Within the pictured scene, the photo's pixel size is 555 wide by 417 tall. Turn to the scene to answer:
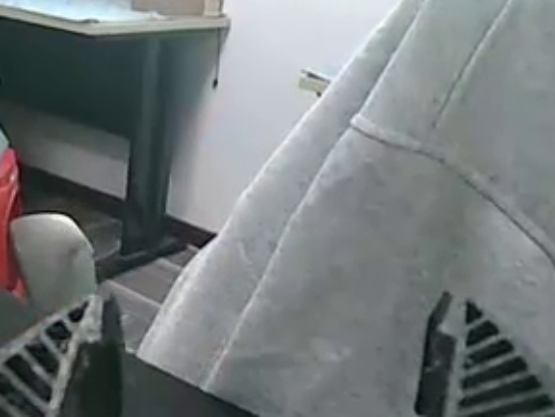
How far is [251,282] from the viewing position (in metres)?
0.484

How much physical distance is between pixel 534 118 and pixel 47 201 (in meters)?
2.522

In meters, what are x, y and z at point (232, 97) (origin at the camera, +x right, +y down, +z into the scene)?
(-0.139, -0.343, 2.695)

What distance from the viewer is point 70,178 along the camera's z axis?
2.922m

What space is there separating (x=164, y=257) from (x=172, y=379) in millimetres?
2076

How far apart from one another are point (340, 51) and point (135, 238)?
2.705 feet

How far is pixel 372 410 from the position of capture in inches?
18.60

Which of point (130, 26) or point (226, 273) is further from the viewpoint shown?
point (130, 26)

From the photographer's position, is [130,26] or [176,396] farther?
[130,26]

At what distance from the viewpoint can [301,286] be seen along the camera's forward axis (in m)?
0.460

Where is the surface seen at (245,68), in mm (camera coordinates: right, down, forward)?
(-96, -427, 2656)

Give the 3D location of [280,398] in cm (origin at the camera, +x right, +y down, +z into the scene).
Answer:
(0.1, 10.2, 47.7)

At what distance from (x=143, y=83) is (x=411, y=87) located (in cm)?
233.1

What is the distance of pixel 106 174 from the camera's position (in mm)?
2838

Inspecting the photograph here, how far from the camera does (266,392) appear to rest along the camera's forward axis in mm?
480

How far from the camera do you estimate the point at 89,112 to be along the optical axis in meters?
2.817

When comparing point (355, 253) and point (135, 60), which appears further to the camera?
point (135, 60)

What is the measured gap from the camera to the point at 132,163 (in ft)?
8.896

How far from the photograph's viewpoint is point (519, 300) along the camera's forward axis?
17.55 inches

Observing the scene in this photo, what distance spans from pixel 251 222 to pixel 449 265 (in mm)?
109

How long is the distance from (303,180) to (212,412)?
0.430ft
